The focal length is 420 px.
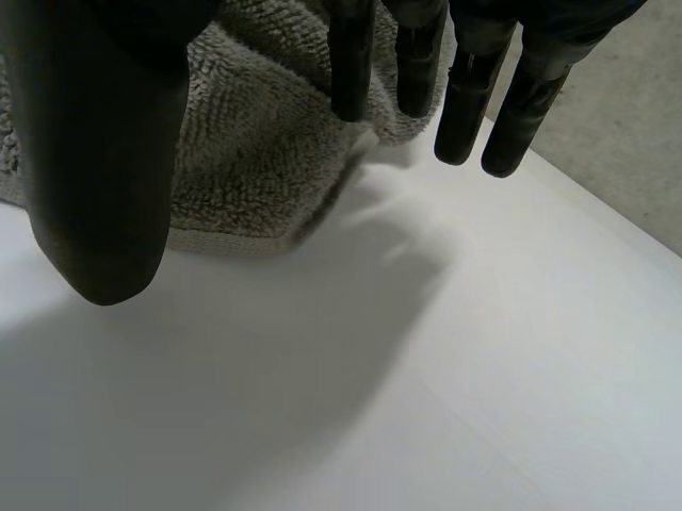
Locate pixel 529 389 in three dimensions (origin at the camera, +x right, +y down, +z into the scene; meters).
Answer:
(0.073, 0.052, 0.158)

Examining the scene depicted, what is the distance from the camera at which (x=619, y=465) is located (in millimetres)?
150

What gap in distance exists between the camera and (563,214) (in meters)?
0.381

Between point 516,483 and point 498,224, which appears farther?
point 498,224

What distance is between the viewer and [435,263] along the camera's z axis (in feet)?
0.635

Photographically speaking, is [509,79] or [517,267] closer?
[517,267]

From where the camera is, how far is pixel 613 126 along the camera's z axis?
530 millimetres

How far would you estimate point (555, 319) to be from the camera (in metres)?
0.202

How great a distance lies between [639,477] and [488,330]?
0.235 feet

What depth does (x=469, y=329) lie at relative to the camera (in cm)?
16.9

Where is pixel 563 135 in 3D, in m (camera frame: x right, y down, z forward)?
(0.304, -0.157, 0.561)

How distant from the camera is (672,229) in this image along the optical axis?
532 millimetres

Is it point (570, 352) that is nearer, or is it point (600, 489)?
point (600, 489)

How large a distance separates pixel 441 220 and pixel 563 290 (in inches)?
3.15

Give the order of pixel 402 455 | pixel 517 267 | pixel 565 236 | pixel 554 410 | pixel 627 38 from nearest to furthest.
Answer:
1. pixel 402 455
2. pixel 554 410
3. pixel 517 267
4. pixel 565 236
5. pixel 627 38

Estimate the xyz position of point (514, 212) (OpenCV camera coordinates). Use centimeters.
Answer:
(12.9, -2.9, 30.6)

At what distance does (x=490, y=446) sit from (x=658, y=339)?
18.5 cm

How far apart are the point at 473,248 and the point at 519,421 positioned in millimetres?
97

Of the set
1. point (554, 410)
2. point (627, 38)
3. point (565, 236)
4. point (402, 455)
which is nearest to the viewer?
point (402, 455)

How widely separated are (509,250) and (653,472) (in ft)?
0.393

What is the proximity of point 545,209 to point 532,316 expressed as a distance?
201 mm

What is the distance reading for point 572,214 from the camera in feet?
1.319

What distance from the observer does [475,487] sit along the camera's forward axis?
11.8 centimetres
